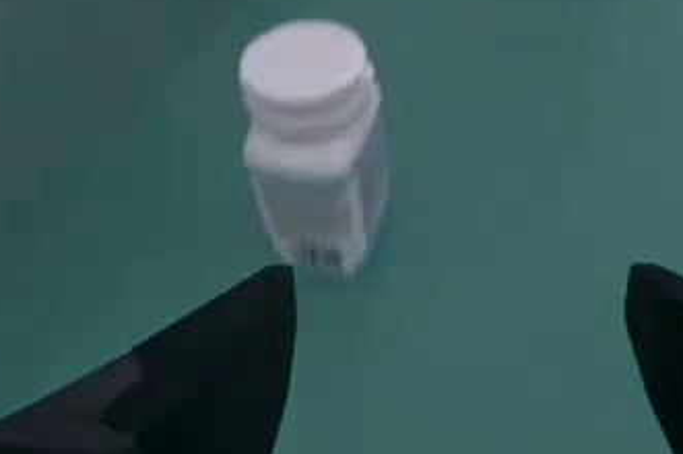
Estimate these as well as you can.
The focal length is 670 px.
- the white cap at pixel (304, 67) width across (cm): 3.9
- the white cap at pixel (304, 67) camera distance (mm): 201
